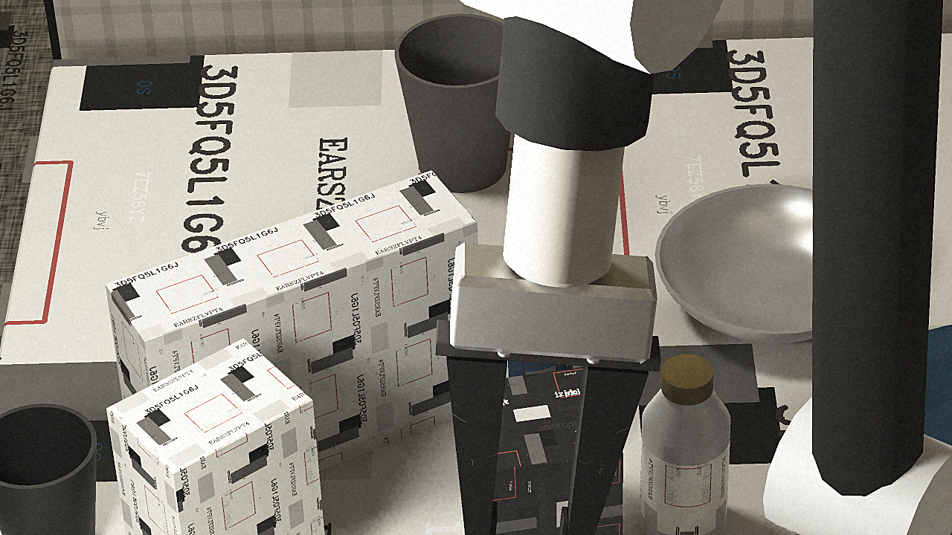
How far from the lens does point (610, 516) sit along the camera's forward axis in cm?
147.0

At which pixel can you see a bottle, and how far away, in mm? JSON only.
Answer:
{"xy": [685, 453], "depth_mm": 1607}

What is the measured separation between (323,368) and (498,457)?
0.257 metres

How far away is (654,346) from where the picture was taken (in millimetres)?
1069

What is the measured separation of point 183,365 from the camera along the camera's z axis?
161.7 centimetres

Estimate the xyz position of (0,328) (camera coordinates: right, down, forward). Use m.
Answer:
(-0.522, 0.067, 3.049)

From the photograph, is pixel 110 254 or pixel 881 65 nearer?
pixel 881 65

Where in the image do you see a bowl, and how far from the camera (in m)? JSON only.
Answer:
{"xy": [744, 261], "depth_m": 1.863}

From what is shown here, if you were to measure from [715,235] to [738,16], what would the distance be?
344 millimetres

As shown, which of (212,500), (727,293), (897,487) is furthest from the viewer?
(727,293)

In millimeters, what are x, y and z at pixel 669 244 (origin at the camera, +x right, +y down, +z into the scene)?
(129, -15, 1842)

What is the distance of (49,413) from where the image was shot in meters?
1.652

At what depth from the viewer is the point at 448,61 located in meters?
1.943

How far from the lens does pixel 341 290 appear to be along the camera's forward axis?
164.5cm

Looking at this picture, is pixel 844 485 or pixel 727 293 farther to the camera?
pixel 727 293

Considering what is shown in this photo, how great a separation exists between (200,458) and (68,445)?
179 mm

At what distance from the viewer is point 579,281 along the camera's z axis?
3.394ft

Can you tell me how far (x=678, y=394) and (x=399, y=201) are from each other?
0.715 ft

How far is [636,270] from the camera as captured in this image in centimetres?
105.4
